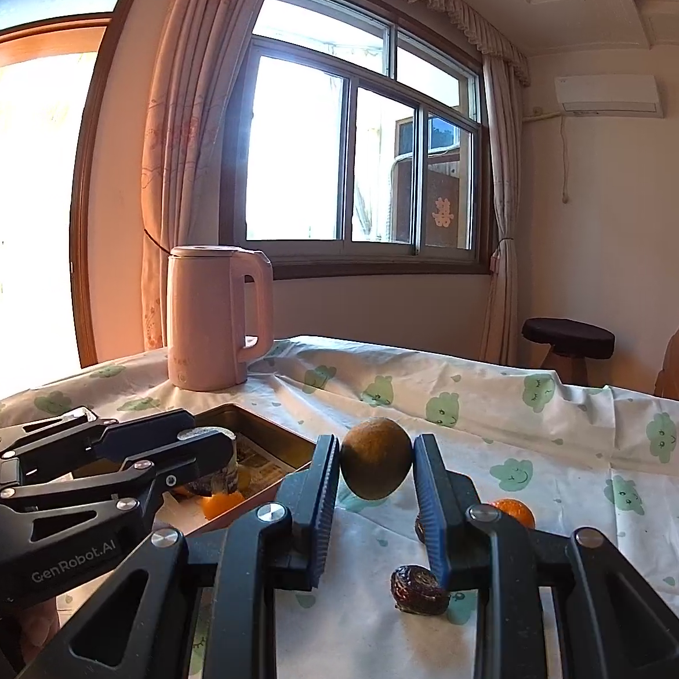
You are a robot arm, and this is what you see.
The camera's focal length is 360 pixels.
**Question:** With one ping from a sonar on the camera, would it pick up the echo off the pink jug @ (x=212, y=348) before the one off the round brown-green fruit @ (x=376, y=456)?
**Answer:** no

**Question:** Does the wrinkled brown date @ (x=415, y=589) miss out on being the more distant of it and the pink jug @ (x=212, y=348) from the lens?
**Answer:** yes

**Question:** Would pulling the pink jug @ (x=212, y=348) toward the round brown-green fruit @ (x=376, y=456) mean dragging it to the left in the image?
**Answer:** no

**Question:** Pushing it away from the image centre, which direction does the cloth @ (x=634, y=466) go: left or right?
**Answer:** right

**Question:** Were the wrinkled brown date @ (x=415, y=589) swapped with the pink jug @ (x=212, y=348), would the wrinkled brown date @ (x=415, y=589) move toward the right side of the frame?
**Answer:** no

